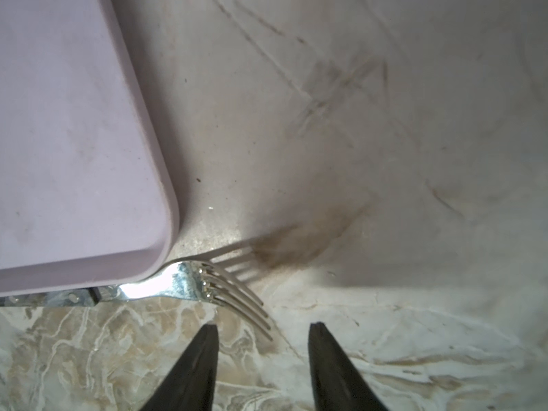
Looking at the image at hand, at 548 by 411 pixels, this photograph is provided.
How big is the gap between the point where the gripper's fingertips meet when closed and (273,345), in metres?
0.042

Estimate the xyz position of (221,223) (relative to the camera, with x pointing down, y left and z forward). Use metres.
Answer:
(0.008, 0.025, 0.108)

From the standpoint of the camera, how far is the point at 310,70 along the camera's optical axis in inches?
3.27

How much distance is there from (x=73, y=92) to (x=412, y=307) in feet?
0.571

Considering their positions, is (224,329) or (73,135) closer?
(73,135)

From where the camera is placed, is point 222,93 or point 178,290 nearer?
point 222,93

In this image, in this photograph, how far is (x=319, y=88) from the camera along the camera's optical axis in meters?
0.085

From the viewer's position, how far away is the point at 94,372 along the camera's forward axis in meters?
0.159

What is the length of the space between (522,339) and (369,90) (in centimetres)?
12.9

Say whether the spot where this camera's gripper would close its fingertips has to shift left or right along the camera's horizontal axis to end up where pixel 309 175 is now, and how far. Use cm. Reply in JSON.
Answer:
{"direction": "right", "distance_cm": 1.8}

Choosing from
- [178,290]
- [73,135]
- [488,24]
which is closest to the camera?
[488,24]

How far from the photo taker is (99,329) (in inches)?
5.64

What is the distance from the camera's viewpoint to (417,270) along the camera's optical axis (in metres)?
0.105

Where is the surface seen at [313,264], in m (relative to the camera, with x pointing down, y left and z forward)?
(0.026, -0.018, 0.110)

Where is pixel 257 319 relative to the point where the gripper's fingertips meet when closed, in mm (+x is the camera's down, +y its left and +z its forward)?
(7, 6, 30)

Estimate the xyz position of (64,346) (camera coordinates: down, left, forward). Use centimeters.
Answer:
(9.1, 14.6, 15.3)

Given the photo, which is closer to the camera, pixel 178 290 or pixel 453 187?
pixel 453 187

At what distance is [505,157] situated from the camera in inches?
3.40

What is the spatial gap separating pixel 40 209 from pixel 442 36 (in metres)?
0.185

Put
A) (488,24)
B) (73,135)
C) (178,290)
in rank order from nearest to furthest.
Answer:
(488,24), (73,135), (178,290)

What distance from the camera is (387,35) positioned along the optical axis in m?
0.078

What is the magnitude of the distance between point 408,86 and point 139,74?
0.101m

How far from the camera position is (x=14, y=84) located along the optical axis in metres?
0.093

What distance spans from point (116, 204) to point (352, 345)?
0.450 ft

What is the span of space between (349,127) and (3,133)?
0.154m

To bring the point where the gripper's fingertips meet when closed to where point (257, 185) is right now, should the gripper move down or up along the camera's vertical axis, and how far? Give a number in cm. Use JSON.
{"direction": "up", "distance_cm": 5.8}

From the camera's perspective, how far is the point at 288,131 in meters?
0.091
